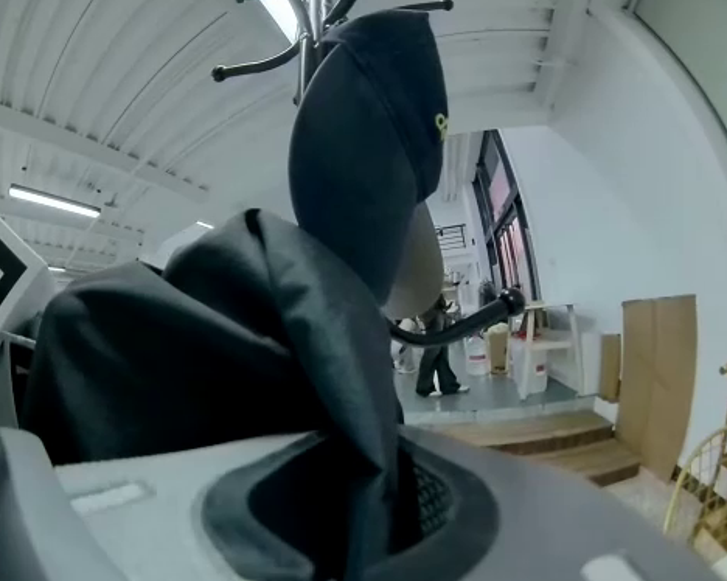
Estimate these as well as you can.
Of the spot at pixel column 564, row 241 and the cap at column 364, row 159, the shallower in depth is the cap at column 364, row 159.
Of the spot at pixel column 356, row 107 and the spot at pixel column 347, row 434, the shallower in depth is the spot at pixel column 347, row 434.
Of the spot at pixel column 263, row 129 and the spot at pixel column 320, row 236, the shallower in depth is the spot at pixel column 320, row 236.
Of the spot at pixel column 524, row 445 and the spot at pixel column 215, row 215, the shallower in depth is the spot at pixel column 524, row 445.
